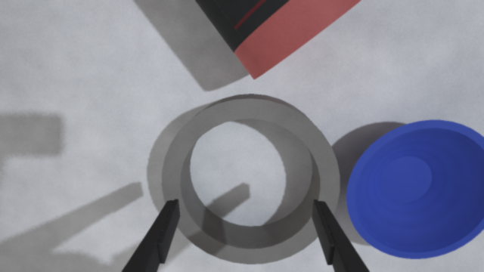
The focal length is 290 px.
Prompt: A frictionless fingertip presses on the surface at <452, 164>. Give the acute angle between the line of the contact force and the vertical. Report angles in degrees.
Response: 39

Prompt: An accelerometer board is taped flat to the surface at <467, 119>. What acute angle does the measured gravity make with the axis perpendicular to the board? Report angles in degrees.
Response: 0

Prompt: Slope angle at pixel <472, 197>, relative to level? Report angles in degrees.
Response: 43

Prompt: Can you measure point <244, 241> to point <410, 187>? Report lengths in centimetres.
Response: 10

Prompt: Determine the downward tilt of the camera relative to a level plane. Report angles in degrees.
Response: 76

